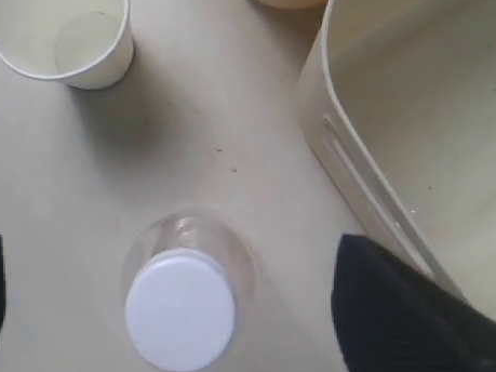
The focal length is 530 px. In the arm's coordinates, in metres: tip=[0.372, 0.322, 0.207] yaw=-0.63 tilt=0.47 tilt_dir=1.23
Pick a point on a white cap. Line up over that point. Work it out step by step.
White cap: at (178, 309)
Going straight down, the gripper lands at: (214, 211)
Error right in the image ≈ -0.006 m
Error up in the image ≈ -0.024 m
Image right, in the arm's axes = (cos(yaw), sin(yaw)) = (cos(-0.63), sin(-0.63)) = (0.808, -0.589)
Image up, in the arm's axes = (-sin(yaw), cos(yaw)) = (0.589, 0.808)
Move = error right · image right + error up · image up = -0.006 · (0.808, -0.589) + (-0.024) · (0.589, 0.808) = (-0.019, -0.016) m
New position = tip + move = (0.372, 0.322) + (-0.019, -0.016) = (0.353, 0.306) m
Length of the move = √((-0.019)² + (-0.016)²) = 0.025 m
Lined up before moving (within 0.02 m)? 0.025 ≥ 0.02, so no
